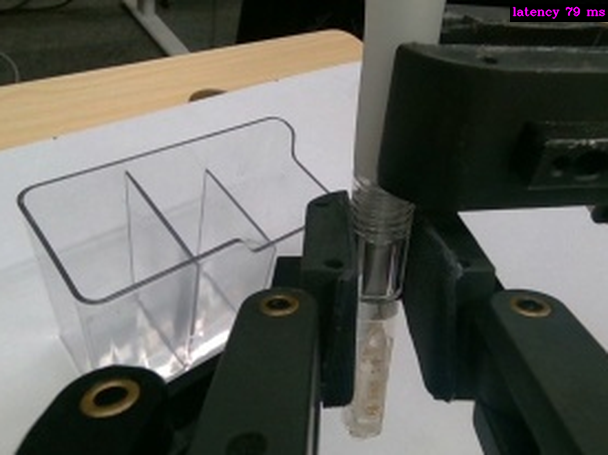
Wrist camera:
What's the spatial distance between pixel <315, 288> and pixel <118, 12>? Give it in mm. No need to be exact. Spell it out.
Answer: one thousand eight hundred ninety-nine millimetres
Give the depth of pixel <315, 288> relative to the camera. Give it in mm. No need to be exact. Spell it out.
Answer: seventy-nine millimetres
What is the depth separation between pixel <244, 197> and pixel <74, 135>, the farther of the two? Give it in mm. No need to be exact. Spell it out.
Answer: eighty millimetres
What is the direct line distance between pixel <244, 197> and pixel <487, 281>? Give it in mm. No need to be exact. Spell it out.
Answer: two hundred twenty-one millimetres
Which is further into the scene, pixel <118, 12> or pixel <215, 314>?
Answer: pixel <118, 12>
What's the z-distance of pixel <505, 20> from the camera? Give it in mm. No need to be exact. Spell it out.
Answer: eighty-eight millimetres
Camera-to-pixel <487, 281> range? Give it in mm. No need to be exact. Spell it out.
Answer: seventy-six millimetres
